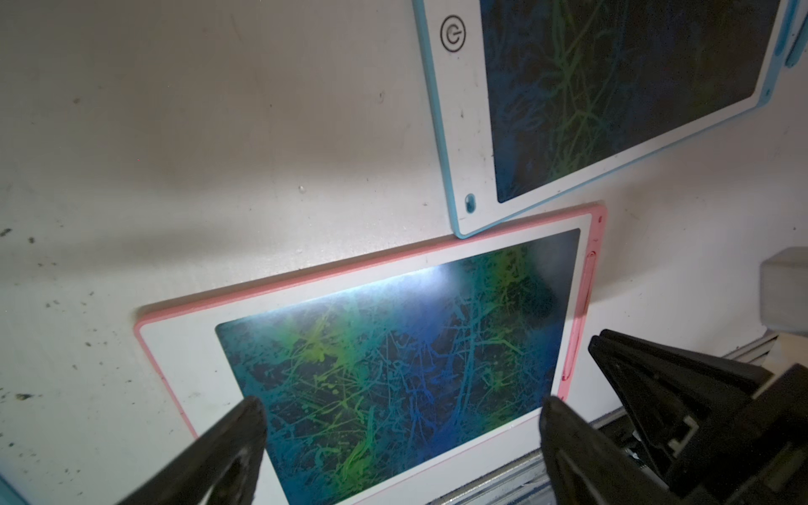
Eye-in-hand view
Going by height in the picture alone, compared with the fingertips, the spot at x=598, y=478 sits lower.
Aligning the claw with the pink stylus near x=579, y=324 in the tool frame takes 15.5 cm right and 7.7 cm down.
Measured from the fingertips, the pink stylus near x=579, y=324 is 21.7 cm away.
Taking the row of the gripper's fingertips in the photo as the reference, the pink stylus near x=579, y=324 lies above it.
